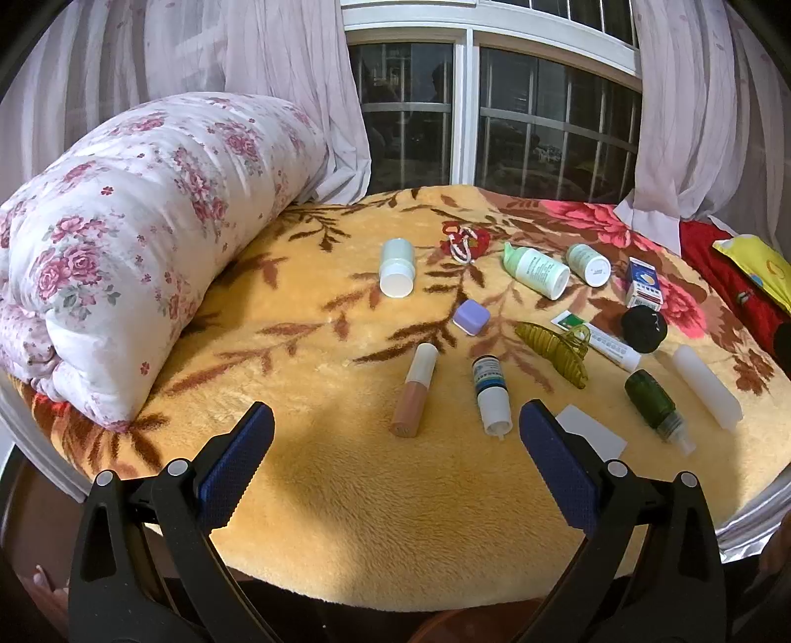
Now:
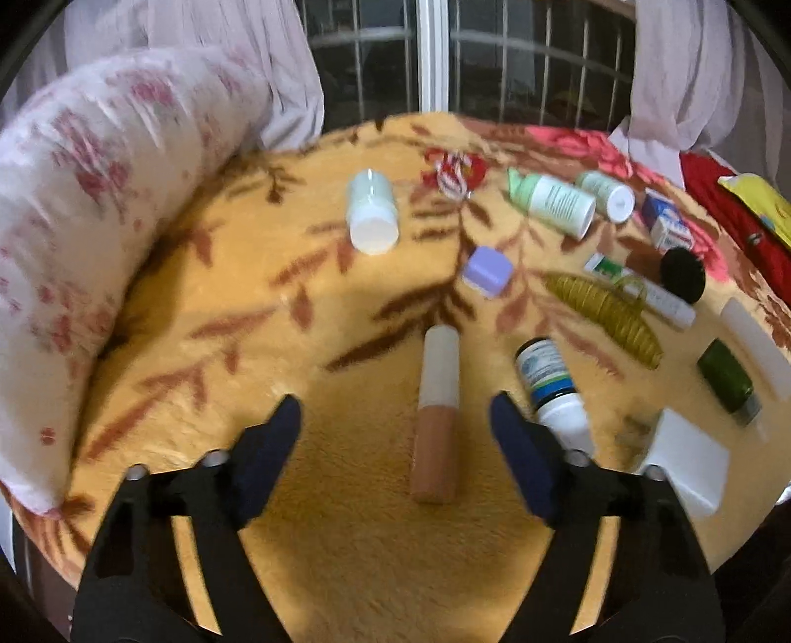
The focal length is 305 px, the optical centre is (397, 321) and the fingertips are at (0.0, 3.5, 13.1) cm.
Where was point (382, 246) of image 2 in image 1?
[401, 294]
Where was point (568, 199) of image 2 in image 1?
[544, 268]
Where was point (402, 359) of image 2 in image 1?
[401, 362]
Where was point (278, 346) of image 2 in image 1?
[323, 345]
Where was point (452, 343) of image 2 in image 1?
[433, 353]
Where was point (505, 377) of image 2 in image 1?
[466, 380]
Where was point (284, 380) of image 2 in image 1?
[326, 363]
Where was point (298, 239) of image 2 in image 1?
[342, 280]
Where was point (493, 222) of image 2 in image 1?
[485, 283]
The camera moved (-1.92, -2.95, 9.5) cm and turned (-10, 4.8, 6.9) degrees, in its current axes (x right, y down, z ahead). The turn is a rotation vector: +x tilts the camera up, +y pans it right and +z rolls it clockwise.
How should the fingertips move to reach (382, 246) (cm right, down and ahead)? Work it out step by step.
Match in image 1: (401, 294)
Lens distortion: small
With the camera's turn undone = (401, 294) rotated by (10, -4.8, -6.9) degrees = (368, 240)
Disparity in x = 368 - 382 = -14 px
Pixels from centre = 368 - 397 = -29 px
Depth = (focal length * move right - pixels from centre * move ahead) / disparity = (305 * (-1.92) - (-29) * 9.5) / (-14) = (-585.6 - (-275.5)) / (-14) = -310.1 / (-14) = 22.2 cm
Right of the camera ≈ -1.1 cm
Down from the camera ≈ -5.6 cm
From the fingertips = (right, down, depth) - fingertips = (-1.1, -5.6, 22.2) - (0.0, 3.5, 13.1) = (-1.1, -9.1, 9.1) cm
Is that point where the fingertips would close? no
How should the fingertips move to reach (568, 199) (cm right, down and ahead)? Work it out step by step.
Match in image 1: (544, 268)
Lens distortion: too large to triangulate
Estimated depth ≈ 22.7 cm
Right of the camera ≈ 15.3 cm
Down from the camera ≈ -11.0 cm
From the fingertips = (right, down, depth) - fingertips = (15.3, -11.0, 22.7) - (0.0, 3.5, 13.1) = (15.3, -14.5, 9.6) cm
Is that point where the fingertips would close? no
